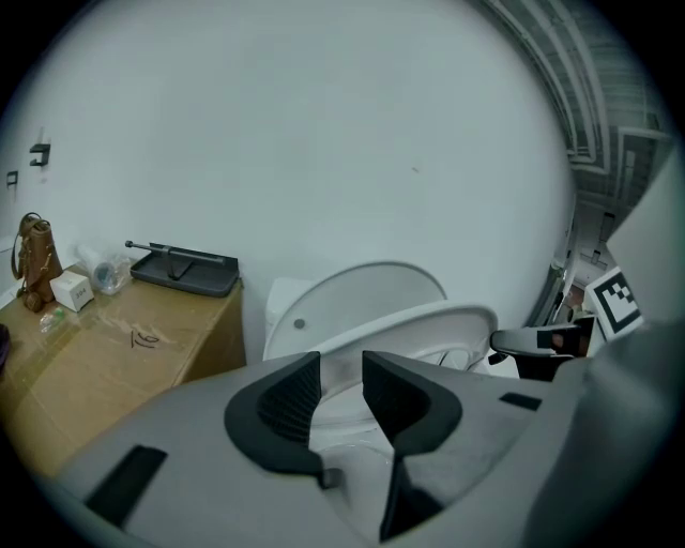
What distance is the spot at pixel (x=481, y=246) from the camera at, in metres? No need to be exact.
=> I'd estimate 0.53 metres.
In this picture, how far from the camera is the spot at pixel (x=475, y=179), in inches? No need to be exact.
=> Roughly 17 inches.
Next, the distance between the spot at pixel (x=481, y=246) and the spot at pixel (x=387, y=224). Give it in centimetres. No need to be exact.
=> 46 centimetres
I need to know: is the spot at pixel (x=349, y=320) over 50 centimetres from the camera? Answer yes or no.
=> No.
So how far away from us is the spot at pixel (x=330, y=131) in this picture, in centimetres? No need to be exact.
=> Depth: 31 centimetres.
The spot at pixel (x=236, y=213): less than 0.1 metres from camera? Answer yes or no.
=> No.
